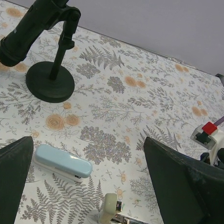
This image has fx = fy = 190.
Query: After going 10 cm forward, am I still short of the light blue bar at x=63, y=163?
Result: No.
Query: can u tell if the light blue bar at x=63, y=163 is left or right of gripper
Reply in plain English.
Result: To bring the tool in line with the light blue bar at x=63, y=163, nudge it left.
